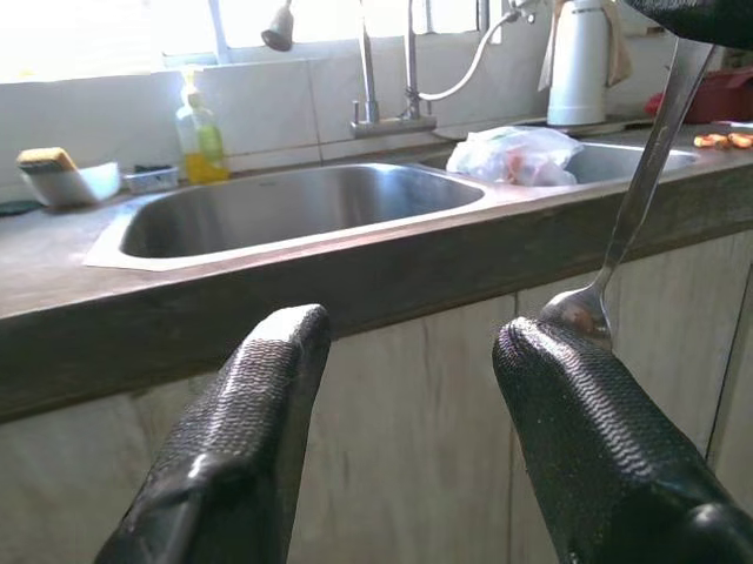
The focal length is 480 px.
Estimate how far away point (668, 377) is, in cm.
68.6
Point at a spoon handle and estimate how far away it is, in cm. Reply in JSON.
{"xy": [686, 61], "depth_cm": 13.5}
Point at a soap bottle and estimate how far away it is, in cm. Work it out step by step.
Position in the image: (200, 135)
Endpoints: (185, 71), (210, 182)
Size in the image = sqrt((210 - 185)**2 + (182 - 71)**2) = 114 px
Physical size ~ 18.1 cm
Distance = focal length * physical size / size in the image = 480 * 18.1 / 114 = 76.2 cm
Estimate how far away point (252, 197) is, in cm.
85.9
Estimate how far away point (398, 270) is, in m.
0.436
